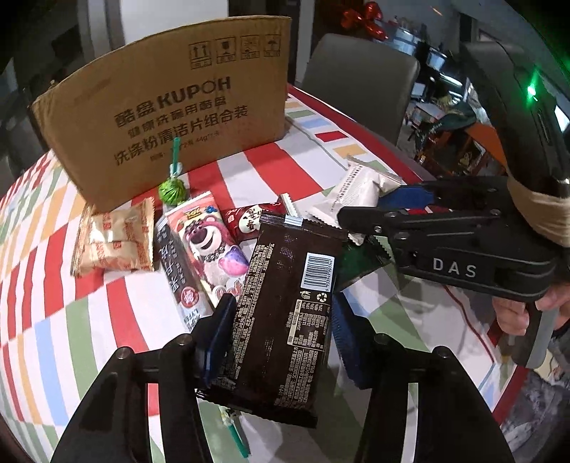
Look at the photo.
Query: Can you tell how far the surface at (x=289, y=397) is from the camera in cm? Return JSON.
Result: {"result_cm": 8.1}
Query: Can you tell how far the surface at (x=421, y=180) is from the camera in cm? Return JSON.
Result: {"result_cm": 22.3}
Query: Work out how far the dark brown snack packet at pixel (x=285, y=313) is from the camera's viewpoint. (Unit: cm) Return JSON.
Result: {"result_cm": 10.7}
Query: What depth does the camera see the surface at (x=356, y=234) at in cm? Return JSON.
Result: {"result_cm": 15.0}
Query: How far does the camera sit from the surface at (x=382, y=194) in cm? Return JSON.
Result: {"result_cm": 15.7}
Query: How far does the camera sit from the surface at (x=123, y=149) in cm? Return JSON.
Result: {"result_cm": 14.1}
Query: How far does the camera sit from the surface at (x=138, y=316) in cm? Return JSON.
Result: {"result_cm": 13.0}
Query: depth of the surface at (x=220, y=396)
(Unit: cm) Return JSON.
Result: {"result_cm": 7.8}
